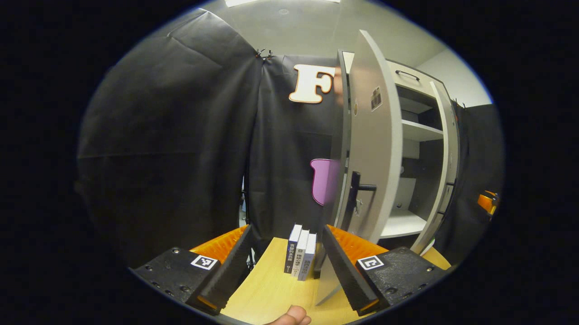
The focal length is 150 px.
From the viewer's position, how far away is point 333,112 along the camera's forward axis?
0.670 metres

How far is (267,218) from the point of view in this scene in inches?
30.27

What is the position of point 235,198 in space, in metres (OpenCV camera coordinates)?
(-0.237, 0.174, 0.599)

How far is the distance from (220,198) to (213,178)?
0.345ft

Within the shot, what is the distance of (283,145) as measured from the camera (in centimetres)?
73.4

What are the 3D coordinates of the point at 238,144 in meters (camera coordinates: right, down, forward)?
(-0.214, -0.099, 0.589)

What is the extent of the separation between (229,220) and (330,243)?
570 mm

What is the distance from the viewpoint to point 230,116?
1.671 feet

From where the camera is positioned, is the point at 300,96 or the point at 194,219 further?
the point at 300,96

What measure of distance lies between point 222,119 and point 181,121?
7.04 inches

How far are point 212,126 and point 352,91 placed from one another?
1.475 ft

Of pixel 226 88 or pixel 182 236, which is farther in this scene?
pixel 226 88

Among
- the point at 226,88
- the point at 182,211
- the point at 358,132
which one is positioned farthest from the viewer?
the point at 226,88

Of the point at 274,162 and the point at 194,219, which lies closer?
the point at 194,219

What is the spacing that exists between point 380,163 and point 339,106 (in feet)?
1.147

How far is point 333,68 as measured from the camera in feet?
2.059

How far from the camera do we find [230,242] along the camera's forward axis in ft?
0.332

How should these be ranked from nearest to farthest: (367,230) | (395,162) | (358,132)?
(395,162) → (367,230) → (358,132)

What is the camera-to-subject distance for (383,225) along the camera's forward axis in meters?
0.133

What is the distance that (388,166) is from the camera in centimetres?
13.6

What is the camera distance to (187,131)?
32.9 centimetres

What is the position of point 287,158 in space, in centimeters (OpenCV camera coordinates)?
(-0.3, -3.7, 74.1)

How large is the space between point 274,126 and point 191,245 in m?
0.715
